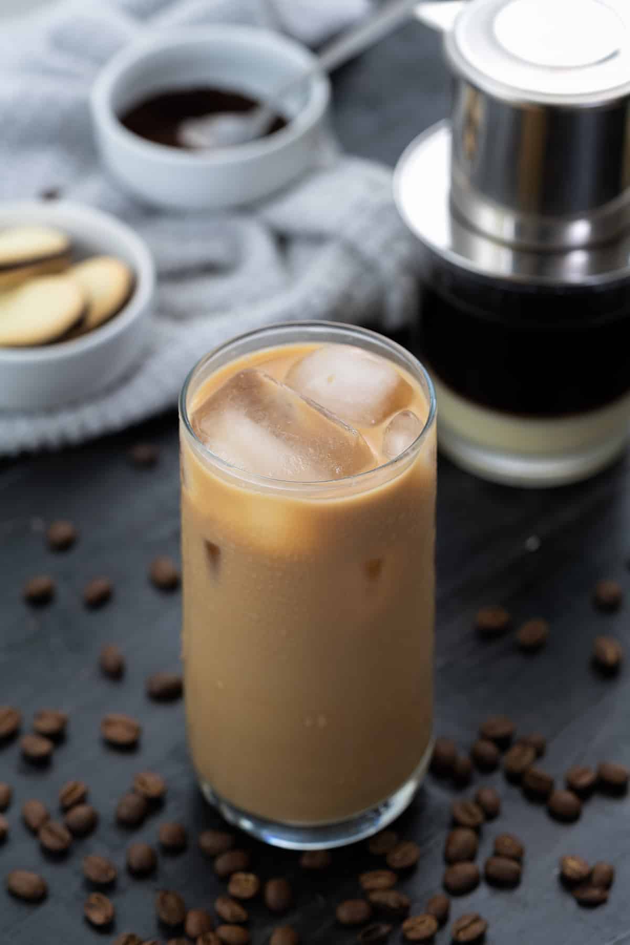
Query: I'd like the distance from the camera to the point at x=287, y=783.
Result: 52.0 centimeters.
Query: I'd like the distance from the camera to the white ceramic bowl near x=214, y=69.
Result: 76.7 centimeters.
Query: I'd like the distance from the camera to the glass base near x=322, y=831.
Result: 53.4 centimeters.
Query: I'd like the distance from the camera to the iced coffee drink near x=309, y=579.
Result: 47.8 centimeters.
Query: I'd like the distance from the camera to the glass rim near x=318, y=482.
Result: 45.9 centimeters.
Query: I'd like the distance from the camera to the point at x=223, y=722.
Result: 51.9 centimeters.
